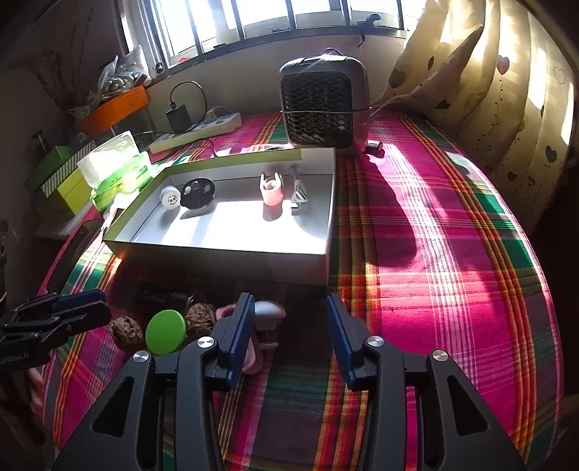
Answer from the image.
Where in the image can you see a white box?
(x=217, y=250)
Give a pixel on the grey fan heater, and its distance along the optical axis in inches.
(x=326, y=101), 8.6 in
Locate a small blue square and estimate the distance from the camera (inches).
I don't see a small blue square.
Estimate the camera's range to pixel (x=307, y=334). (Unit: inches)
5.3 in.
